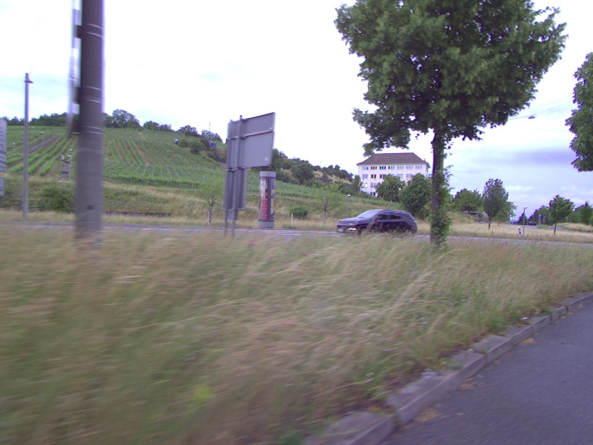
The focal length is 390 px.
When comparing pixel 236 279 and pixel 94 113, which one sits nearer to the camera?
pixel 236 279

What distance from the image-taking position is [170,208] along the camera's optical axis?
163 feet

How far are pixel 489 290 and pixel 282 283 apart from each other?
3.94m

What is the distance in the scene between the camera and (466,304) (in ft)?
18.2

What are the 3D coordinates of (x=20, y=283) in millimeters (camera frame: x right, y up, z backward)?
(-2576, -547, -3580)

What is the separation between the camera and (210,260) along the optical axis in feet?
19.1

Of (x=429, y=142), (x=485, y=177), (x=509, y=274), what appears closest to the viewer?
(x=509, y=274)

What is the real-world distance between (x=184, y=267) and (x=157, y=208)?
46.0 metres

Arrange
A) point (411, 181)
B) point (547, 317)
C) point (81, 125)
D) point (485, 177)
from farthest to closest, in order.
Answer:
1. point (485, 177)
2. point (411, 181)
3. point (547, 317)
4. point (81, 125)

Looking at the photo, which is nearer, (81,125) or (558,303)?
(81,125)

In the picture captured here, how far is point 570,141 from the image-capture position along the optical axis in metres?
16.1

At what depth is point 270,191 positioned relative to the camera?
114 feet

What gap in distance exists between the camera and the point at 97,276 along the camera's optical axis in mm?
3696

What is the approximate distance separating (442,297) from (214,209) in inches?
1941

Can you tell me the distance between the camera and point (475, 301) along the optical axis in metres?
5.82

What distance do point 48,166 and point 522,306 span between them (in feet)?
288

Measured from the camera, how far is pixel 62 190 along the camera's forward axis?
47.0 m

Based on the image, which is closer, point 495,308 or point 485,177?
point 495,308

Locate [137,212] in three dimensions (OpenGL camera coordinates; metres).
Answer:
(-16.10, 0.94, -39.18)

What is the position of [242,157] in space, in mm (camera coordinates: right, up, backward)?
(-1332, 1543, -9667)

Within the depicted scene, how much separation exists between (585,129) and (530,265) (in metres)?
11.0

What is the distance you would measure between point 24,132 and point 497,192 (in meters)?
54.8

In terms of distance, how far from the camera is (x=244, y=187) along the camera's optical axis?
9553 mm
